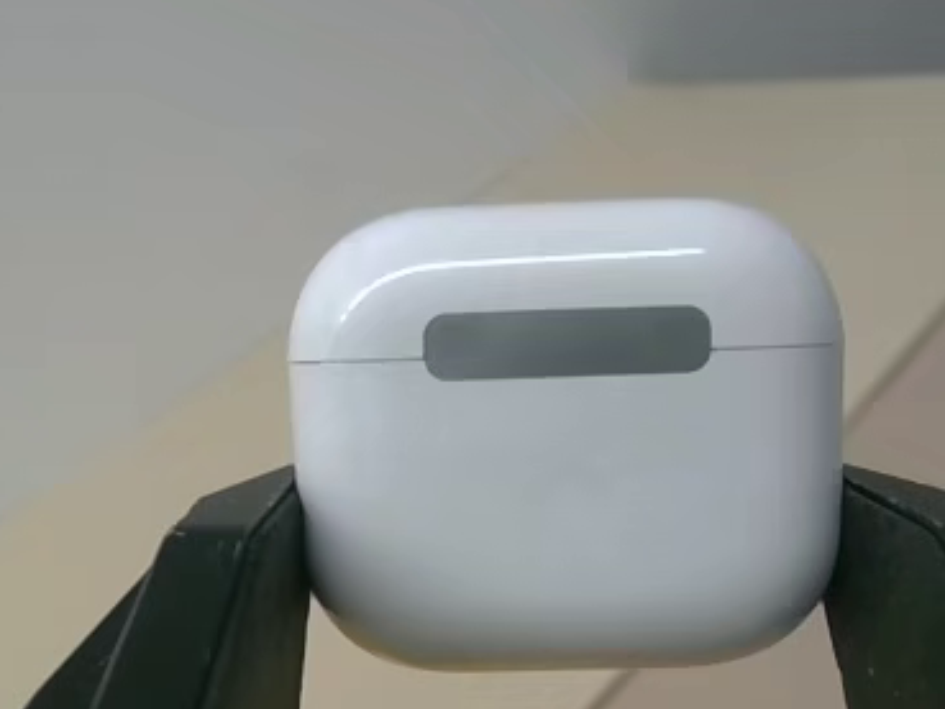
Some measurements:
Query: what depth is the white case at (569, 405) at
Roughly is fine. Tell me briefly.
Result: The white case at (569, 405) lies at roughly 9 centimetres from the camera.
Query: Set the gripper width for the white case at (569, 405): how wide is it? Roughly is fine. Tell me briefly.
Result: From the image, the width of the white case at (569, 405) is estimated at 5 centimetres.
